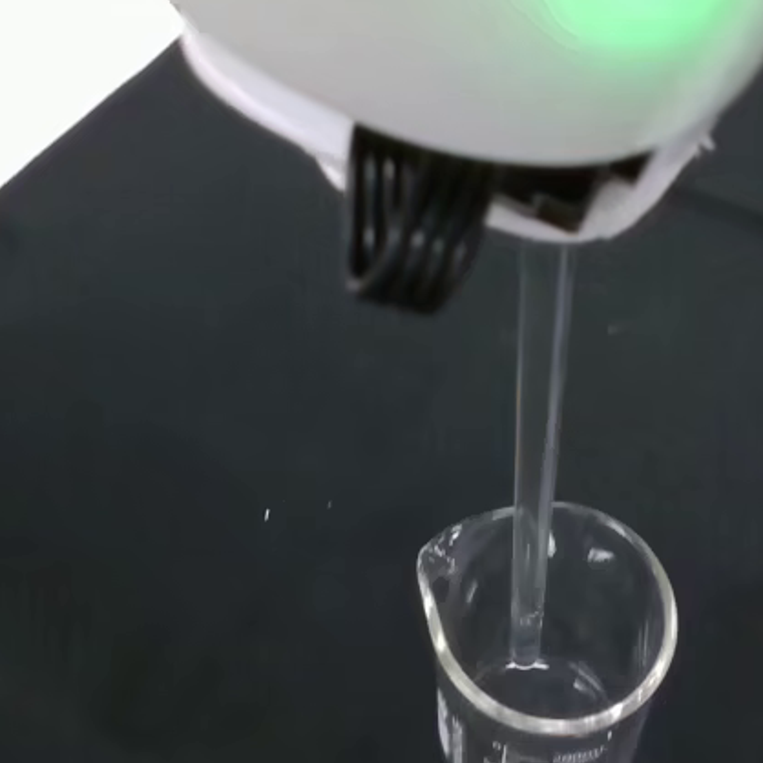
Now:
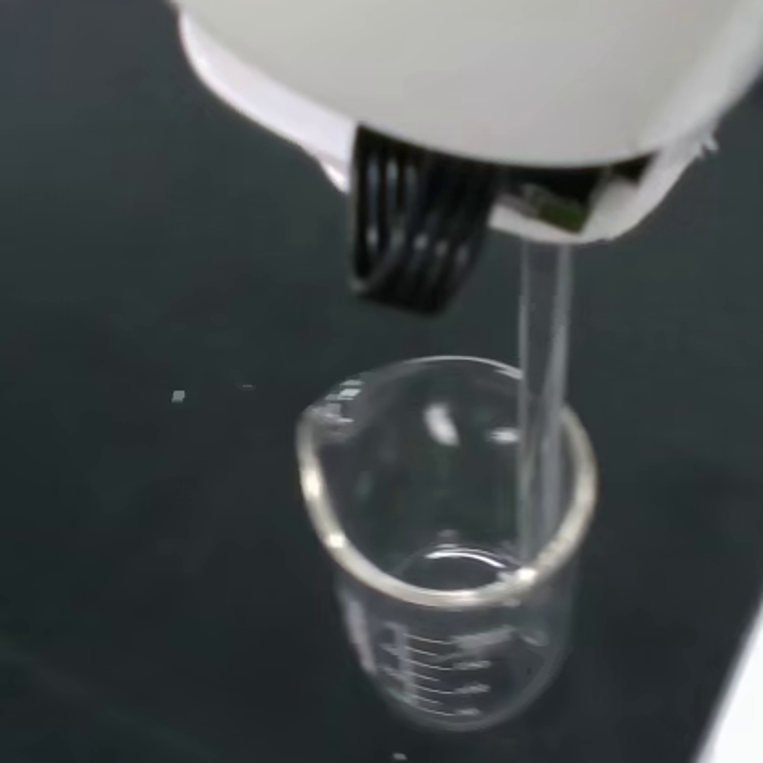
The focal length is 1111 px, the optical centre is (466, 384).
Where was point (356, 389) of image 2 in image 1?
[458, 533]
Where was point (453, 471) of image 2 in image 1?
[535, 596]
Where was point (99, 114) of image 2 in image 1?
[179, 244]
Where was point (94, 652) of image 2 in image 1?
[201, 759]
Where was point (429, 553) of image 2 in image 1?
[504, 666]
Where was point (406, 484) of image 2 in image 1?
[493, 608]
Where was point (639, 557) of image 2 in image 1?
[694, 669]
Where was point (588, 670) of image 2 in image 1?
out of view
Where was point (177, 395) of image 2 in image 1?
[264, 513]
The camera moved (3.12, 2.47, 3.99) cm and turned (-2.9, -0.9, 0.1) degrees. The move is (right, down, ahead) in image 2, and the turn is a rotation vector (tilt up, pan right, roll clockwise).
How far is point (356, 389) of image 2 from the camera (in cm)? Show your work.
In image 1: (458, 533)
Lens distortion: small
With the camera's turn undone = (458, 533) rotated by (2.9, 0.9, -0.1) degrees = (476, 476)
Disparity in x = 476 − 356 = 120 px
Pixels from centre = 476 − 466 = 10 px
Depth = (focal length × move right − pixels from centre × move ahead) / disparity = (1111 × 3.12 − 10 × 3.99) / 120 = (3466.32 − 39.9) / 120 = 3426.42 / 120 = 28.6 cm
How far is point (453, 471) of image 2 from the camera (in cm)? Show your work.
In image 1: (535, 596)
Lens distortion: small
With the camera's turn undone = (535, 596) rotated by (2.9, 0.9, -0.1) degrees = (552, 538)
Disparity in x = 552 − 453 = 99 px
Pixels from centre = 552 − 466 = 86 px
Depth = (focal length × move right − pixels from centre × move ahead) / disparity = (1111 × 3.12 − 86 × 3.99) / 99 = (3466.32 − 343.14) / 99 = 3123.18 / 99 = 31.5 cm
